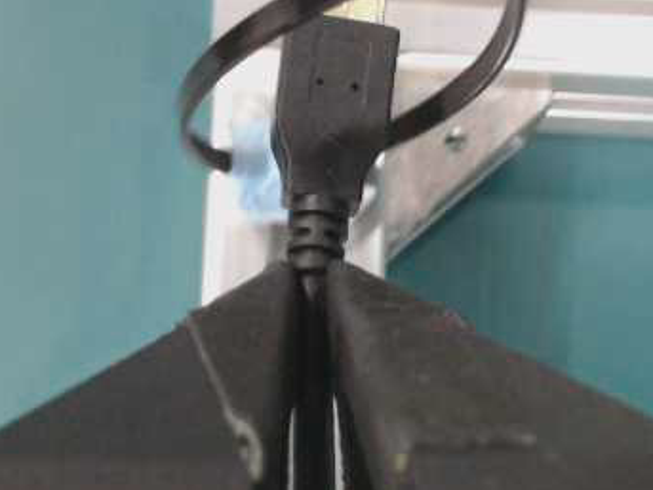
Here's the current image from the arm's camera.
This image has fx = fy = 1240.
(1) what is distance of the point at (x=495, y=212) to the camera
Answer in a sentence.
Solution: The point at (x=495, y=212) sits about 9.0in away.
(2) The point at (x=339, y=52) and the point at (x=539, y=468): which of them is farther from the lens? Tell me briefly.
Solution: Looks like the point at (x=339, y=52).
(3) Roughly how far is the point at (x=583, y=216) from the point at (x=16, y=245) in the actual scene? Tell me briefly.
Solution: Looks like 4.1in.
